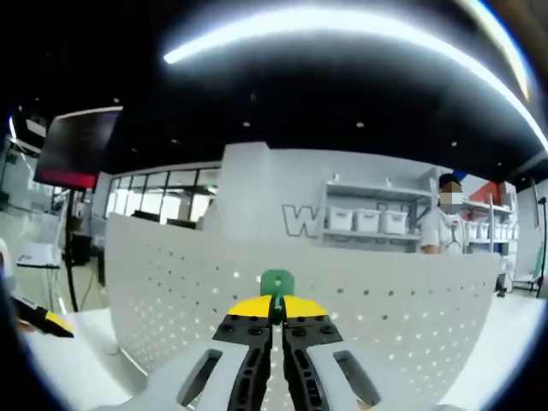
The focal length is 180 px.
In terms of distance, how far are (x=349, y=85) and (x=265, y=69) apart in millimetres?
904

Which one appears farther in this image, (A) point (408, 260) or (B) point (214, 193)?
(B) point (214, 193)

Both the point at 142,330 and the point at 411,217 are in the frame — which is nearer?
the point at 142,330

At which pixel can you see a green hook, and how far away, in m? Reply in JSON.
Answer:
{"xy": [276, 282], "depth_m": 0.127}

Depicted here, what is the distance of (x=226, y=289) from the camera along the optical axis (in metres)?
0.18

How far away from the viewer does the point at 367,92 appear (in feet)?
4.96

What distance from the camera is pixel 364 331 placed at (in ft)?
0.43

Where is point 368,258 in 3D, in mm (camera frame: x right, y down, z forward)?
(82, 41, 145)

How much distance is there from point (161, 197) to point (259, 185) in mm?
2853

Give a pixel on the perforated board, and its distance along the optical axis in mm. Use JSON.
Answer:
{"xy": [171, 291], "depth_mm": 197}

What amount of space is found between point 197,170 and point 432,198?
4324 mm

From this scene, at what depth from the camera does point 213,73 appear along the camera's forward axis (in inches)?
59.55

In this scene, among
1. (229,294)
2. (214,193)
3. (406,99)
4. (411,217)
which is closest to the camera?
(229,294)

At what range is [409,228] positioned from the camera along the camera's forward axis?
7.177 ft

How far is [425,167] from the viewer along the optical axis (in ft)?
7.19

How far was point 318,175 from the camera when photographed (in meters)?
2.64

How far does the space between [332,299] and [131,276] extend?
320mm

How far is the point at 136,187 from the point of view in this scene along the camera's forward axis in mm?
3901

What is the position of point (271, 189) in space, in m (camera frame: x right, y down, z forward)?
(-0.079, -0.339, 2.758)
